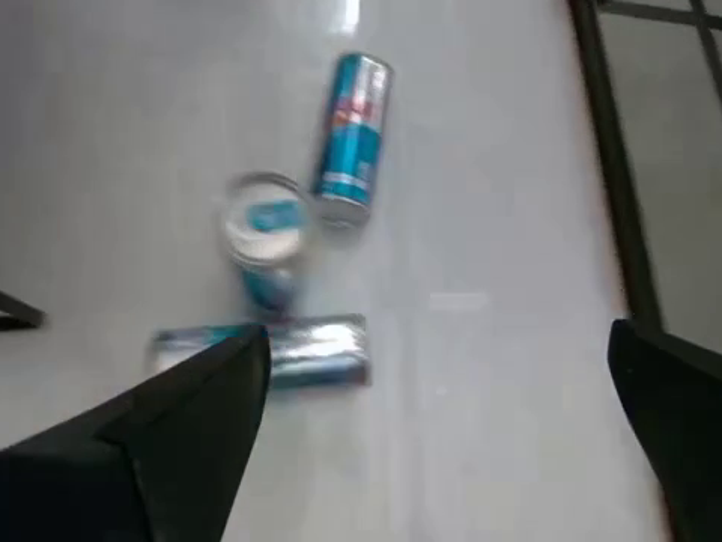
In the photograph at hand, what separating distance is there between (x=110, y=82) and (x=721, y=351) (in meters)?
1.496

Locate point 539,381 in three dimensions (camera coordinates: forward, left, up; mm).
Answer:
(379, -143, -88)

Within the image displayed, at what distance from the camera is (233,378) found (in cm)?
8.6

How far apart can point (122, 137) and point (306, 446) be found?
0.276 m

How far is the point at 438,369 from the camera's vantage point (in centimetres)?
37.1

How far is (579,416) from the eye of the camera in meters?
0.375

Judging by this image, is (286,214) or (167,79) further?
(167,79)

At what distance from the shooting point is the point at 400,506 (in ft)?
1.109

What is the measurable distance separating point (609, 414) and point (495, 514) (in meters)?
0.124

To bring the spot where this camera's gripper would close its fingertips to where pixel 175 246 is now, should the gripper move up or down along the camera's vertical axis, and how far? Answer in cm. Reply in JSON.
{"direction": "up", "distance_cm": 3.7}

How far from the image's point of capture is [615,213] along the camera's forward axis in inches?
16.98

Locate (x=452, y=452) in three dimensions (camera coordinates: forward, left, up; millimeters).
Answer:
(354, -67, -133)

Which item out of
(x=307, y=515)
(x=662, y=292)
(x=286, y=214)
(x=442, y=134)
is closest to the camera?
(x=286, y=214)

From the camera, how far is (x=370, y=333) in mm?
373

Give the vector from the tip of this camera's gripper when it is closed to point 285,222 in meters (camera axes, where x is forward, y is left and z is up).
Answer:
(0.141, 0.056, 0.043)

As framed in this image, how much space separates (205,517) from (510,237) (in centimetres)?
37.8

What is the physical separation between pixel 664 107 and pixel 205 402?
72.06 inches

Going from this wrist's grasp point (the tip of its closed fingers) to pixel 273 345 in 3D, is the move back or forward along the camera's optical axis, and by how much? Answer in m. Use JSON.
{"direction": "forward", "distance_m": 0.202}

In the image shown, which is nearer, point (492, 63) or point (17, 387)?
point (17, 387)

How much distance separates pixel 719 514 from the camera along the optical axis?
73 millimetres

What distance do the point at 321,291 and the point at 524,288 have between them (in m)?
0.170

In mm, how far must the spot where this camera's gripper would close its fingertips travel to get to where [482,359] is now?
286

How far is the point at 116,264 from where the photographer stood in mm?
363

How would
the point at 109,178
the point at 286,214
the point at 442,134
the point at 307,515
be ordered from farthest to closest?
the point at 442,134
the point at 109,178
the point at 307,515
the point at 286,214

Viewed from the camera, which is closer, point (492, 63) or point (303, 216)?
point (303, 216)

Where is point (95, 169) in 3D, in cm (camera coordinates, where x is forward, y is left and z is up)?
(38.2, 20.1, 7.7)

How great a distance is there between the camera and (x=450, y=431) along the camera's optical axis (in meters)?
0.358
